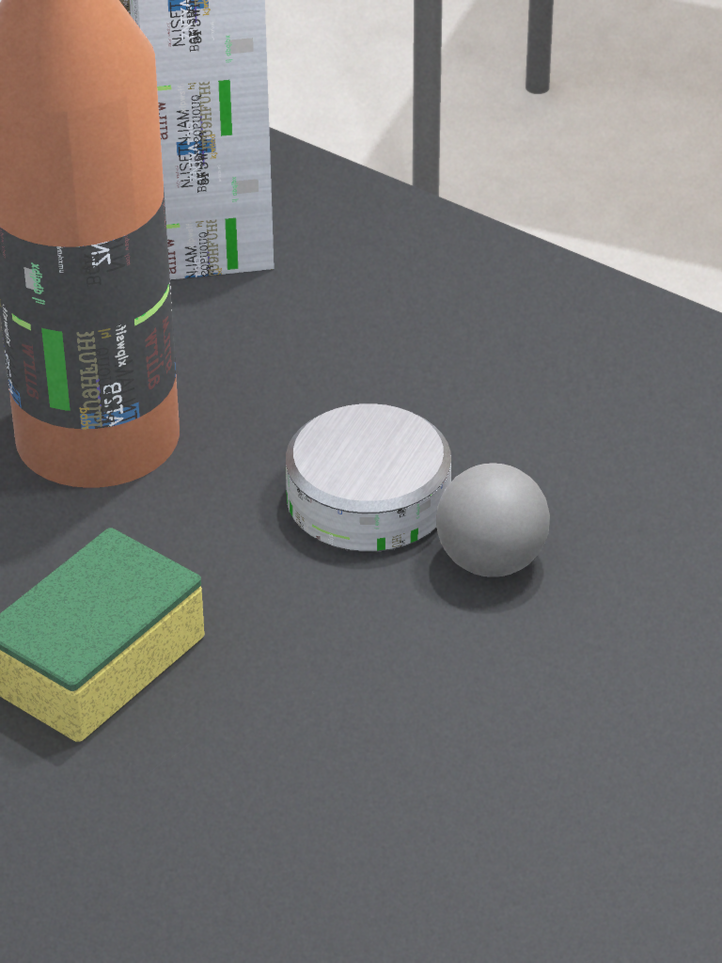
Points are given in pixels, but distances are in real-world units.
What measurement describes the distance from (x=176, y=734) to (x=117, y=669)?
0.138 feet

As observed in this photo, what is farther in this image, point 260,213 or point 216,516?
point 260,213

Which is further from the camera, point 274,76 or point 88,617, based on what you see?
point 274,76

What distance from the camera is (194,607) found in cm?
127.7

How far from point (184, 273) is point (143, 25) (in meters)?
0.166

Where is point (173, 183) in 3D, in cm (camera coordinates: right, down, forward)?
(-10.5, -16.6, 147.7)

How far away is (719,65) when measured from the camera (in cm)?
309.9

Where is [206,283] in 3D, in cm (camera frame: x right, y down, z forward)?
(-8.9, -11.4, 151.7)

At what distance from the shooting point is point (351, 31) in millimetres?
3161

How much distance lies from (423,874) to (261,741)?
0.363 ft

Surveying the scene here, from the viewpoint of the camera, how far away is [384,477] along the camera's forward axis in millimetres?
1335

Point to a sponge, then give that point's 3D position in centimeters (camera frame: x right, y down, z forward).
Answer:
(97,633), at (-12.4, 7.1, 124.2)

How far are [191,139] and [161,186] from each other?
0.529ft

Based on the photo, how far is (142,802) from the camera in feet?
3.990

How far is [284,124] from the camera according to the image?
9.873ft

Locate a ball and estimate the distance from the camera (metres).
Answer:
[493,520], 1.291 metres

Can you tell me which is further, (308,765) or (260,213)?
(260,213)

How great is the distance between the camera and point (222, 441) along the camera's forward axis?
55.55 inches

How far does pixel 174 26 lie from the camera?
141.1 centimetres
